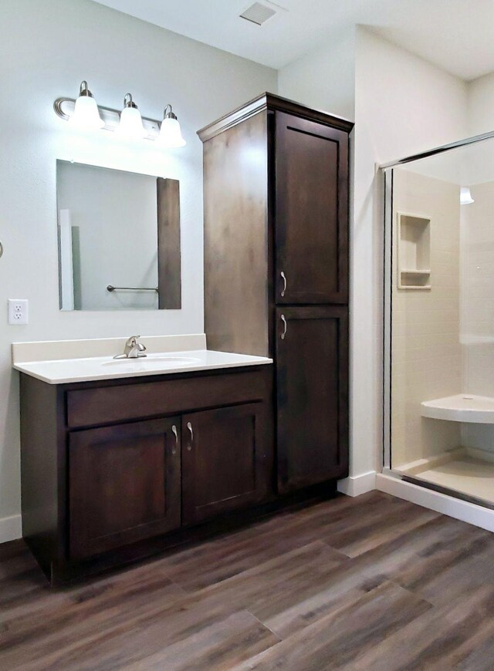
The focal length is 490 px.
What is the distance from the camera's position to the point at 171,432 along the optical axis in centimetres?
204

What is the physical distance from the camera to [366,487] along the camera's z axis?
2.78m

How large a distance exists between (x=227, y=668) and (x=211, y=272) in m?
1.87

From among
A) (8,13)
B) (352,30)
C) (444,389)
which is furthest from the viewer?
(444,389)

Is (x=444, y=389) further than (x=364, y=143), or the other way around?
(x=444, y=389)

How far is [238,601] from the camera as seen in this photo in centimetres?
173

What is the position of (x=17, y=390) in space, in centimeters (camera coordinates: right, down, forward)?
(-104, 25, 220)

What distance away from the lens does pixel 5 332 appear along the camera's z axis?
7.08 ft

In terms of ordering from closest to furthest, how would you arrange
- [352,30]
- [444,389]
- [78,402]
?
[78,402] < [352,30] < [444,389]

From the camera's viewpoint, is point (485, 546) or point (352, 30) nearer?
point (485, 546)

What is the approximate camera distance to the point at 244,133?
2.47 meters

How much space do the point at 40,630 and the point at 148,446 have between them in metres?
0.70

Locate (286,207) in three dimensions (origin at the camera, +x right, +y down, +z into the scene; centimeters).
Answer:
(20, -64, 242)

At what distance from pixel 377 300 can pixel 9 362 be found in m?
1.98

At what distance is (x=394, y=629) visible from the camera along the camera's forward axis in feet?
5.18

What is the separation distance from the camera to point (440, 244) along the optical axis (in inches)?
124

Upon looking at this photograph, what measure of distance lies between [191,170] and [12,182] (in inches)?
37.1

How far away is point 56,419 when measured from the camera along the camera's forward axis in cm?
176

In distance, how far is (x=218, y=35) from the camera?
2.65 metres

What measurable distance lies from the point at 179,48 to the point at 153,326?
1.52m

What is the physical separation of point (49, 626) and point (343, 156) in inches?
98.0

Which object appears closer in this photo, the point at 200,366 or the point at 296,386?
the point at 200,366

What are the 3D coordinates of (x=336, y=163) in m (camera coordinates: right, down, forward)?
(0.49, -0.93, 2.62)
